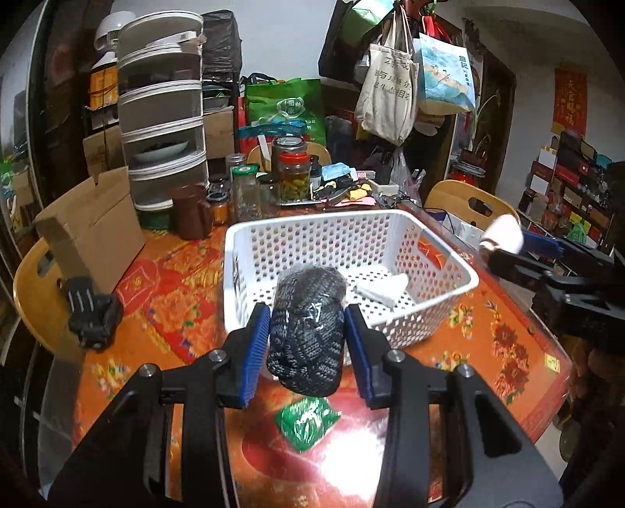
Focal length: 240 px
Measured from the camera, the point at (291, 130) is 102.7 cm away.
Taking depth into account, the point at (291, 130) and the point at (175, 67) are 67.9 cm apart.
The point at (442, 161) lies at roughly 193.5 cm from the camera.
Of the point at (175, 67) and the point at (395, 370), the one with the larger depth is the point at (175, 67).
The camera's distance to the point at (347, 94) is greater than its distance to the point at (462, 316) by 86.0 cm.
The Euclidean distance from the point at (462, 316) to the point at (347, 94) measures 134.9 cm.
